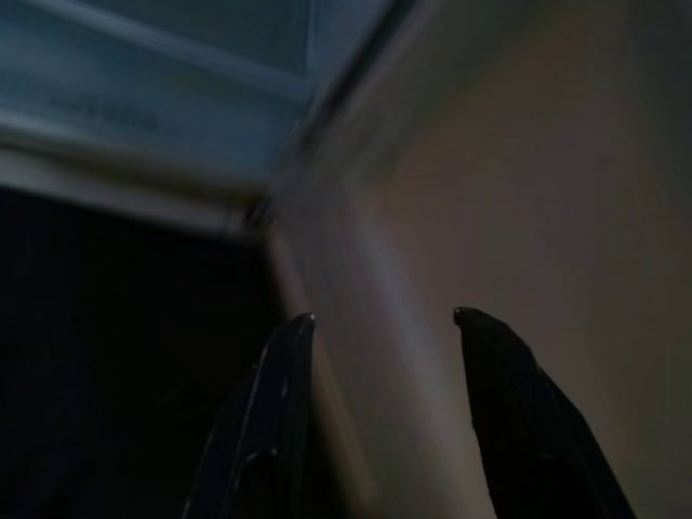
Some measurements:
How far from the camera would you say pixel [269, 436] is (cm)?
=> 6.6
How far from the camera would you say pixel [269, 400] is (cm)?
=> 7.2
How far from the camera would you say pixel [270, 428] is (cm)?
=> 6.8
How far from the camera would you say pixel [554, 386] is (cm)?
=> 7.6
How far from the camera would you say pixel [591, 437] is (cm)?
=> 6.8
